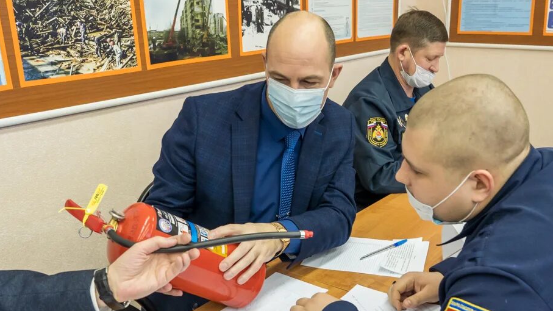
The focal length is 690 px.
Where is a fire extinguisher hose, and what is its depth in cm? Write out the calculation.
Position in the image: (217, 241)
Edge pixels: (108, 238), (313, 234)
Apparent span = sqrt((313 - 108)^2 + (238 - 234)^2) = 205 px
Real span: about 36.0 cm
Distance from the camera = focal length * real span / apparent span = 690 * 36.0 / 205 = 121.2 cm
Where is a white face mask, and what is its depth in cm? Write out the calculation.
Position in the image: (430, 210)
Edge pixels: (414, 209), (477, 202)
Apparent span = sqrt((477 - 414)^2 + (209 - 202)^2) = 63 px
Real span: about 12.0 cm
Distance from the camera = focal length * real span / apparent span = 690 * 12.0 / 63 = 131.4 cm
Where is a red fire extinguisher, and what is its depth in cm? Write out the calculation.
Position in the image: (171, 226)
Edge pixels: (65, 204), (263, 280)
Apparent span = sqrt((263 - 65)^2 + (280 - 204)^2) = 212 px
Real span: about 37.3 cm
Distance from the camera = focal length * real span / apparent span = 690 * 37.3 / 212 = 121.4 cm
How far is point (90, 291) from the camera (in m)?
1.15
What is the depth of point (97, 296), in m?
1.16
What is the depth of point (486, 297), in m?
0.99
